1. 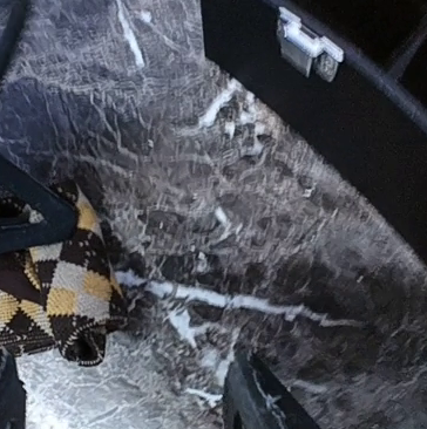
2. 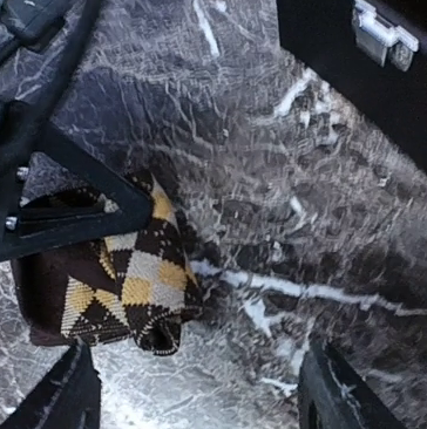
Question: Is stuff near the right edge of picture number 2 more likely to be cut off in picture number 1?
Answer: no

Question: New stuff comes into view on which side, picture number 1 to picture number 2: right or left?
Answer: left

